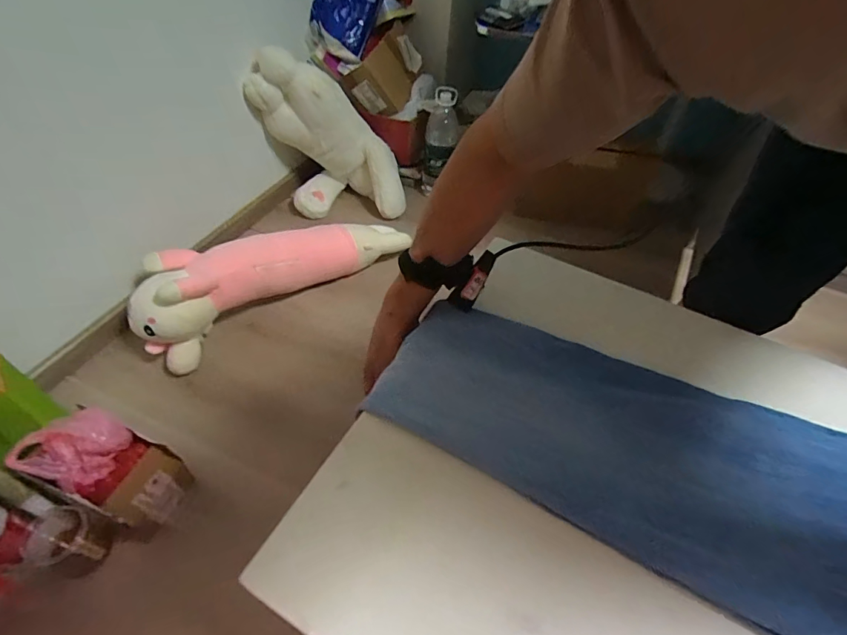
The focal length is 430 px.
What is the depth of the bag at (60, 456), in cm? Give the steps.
Endpoints: (97, 409), (51, 481)
True size: about 14.0 cm
Size in pixels = sqrt((97 - 51)^2 + (481 - 409)^2) = 85 px
Distance from the camera = focal length * true size / size in pixels = 430 * 14.0 / 85 = 70.8 cm
